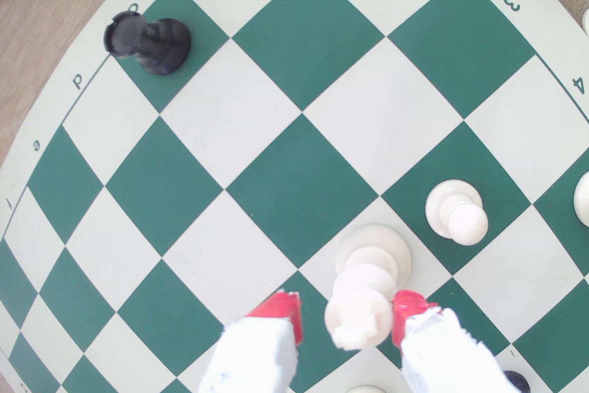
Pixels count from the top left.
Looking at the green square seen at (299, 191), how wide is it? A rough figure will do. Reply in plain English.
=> My estimate is 37 millimeters.
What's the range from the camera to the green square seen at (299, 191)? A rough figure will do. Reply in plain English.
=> That's 154 millimeters.
